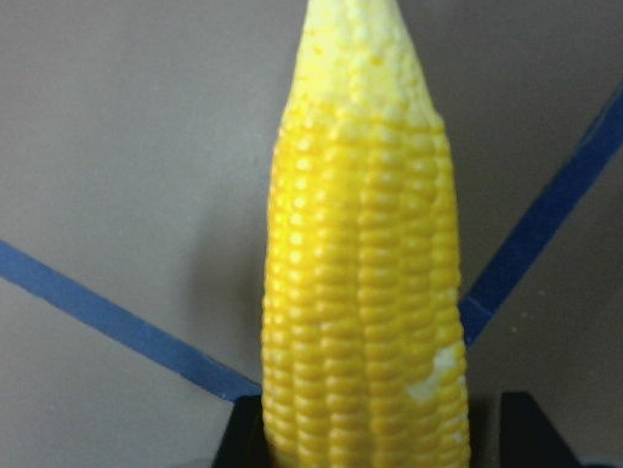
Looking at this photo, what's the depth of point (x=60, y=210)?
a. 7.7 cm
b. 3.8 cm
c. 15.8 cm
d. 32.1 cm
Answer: c
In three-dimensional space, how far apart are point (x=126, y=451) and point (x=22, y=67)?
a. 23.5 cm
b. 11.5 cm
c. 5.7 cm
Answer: b
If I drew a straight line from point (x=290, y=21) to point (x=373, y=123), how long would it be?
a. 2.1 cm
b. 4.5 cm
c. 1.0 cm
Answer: b
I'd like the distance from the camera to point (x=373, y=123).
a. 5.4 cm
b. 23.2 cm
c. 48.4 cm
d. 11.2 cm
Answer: d
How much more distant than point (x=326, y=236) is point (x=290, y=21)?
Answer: 2.3 cm
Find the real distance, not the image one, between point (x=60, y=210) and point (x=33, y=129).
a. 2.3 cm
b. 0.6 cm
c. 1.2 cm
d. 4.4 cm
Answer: a
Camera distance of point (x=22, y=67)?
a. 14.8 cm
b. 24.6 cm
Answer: a
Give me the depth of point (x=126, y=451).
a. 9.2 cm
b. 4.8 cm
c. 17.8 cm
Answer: c
